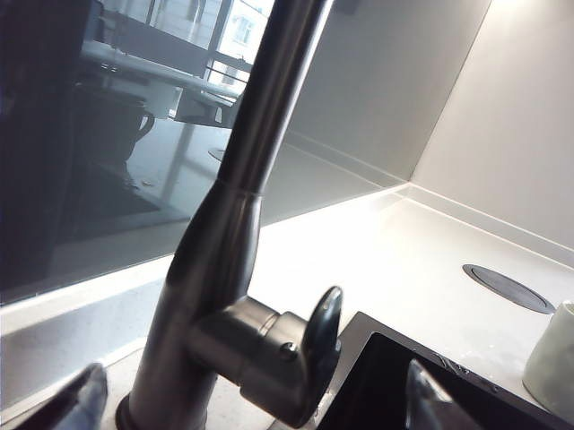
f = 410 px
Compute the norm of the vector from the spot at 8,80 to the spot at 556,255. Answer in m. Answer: 1.261 m.
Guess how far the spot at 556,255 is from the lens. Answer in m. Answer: 1.106 m.
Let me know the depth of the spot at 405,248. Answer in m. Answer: 0.773 m.
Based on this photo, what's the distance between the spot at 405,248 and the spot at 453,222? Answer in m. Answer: 0.478 m.
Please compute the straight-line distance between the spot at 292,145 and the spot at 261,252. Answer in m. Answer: 0.126 m.
